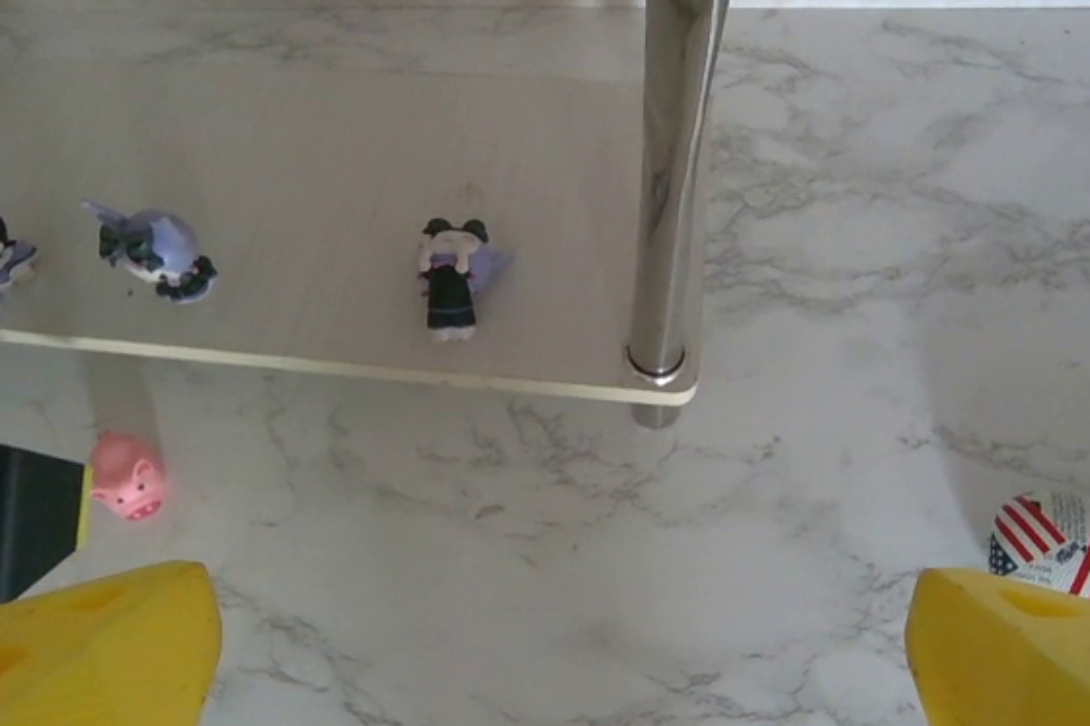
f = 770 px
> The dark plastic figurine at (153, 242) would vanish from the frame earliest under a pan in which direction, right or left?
Right
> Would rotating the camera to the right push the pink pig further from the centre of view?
Yes
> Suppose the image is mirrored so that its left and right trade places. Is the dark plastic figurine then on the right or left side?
Right
